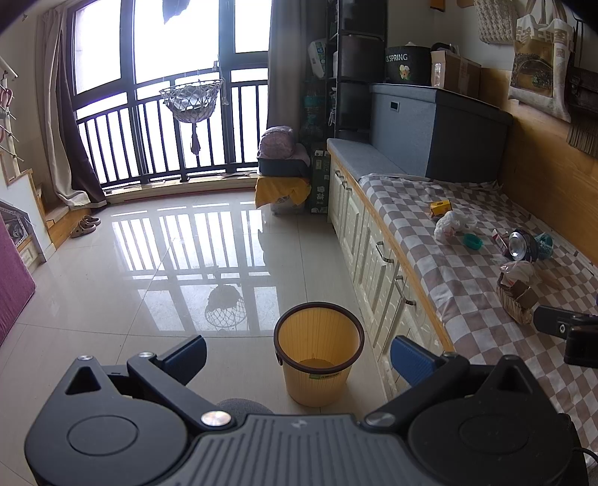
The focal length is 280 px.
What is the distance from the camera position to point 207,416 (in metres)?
0.061

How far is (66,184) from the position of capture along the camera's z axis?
1.746 m

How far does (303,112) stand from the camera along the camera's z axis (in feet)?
5.941

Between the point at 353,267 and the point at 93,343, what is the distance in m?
1.221

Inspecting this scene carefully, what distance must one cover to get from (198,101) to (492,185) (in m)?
1.594

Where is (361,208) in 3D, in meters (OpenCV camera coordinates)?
(0.236, -0.243, 1.019)

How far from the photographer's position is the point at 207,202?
82.66 inches

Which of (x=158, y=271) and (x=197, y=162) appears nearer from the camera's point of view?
(x=158, y=271)

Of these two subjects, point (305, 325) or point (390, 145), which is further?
point (390, 145)

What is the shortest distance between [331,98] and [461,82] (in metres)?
0.882

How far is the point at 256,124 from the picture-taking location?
6.603ft

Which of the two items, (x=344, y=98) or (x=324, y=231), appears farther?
(x=324, y=231)

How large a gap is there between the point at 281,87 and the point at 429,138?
140.0 cm

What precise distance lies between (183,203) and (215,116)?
0.778m

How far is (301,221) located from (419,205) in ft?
3.715

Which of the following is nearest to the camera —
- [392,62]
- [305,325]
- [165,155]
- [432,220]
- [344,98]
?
[432,220]

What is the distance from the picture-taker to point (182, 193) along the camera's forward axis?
2.250 meters

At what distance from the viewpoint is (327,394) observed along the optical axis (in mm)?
764

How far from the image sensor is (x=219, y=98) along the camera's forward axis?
1.855 meters

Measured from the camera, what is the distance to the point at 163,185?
2188mm

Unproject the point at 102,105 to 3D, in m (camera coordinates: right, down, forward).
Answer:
(-1.763, -1.502, 1.687)

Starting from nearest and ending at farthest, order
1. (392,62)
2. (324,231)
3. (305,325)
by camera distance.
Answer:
(305,325)
(392,62)
(324,231)

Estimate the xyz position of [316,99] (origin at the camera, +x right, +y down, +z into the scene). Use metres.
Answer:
(0.122, -1.246, 1.729)
